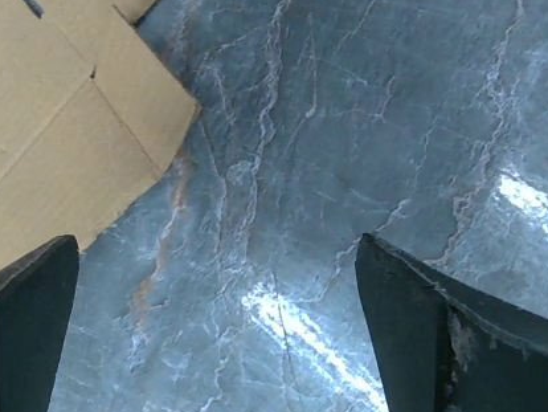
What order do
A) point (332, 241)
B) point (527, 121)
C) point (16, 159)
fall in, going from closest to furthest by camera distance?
point (527, 121) → point (332, 241) → point (16, 159)

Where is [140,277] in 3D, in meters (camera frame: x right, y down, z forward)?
(-0.052, 0.028, 0.201)

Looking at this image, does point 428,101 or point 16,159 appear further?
point 16,159

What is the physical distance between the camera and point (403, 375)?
0.384 feet

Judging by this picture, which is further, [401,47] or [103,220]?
[103,220]

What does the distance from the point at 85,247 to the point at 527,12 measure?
0.174m

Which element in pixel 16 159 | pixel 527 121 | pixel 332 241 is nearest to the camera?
pixel 527 121

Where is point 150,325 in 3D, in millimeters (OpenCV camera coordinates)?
(-49, 47, 204)

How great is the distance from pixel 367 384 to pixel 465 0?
0.130 m

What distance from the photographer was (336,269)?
18.2 centimetres

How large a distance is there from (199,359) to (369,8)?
141 millimetres

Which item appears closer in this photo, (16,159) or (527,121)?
(527,121)

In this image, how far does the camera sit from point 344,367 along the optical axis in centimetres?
18.8

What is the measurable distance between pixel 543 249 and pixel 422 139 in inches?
1.94

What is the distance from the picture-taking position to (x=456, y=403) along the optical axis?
0.093 meters

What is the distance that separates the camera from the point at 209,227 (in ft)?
0.623

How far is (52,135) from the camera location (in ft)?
0.650

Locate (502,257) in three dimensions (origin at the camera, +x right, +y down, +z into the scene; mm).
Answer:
(71, 16, 170)

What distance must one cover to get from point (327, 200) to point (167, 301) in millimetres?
74

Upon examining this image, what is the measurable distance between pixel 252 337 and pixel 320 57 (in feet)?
0.338

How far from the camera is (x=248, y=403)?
20.0 cm

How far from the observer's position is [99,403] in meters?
0.217

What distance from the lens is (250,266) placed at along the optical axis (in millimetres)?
189
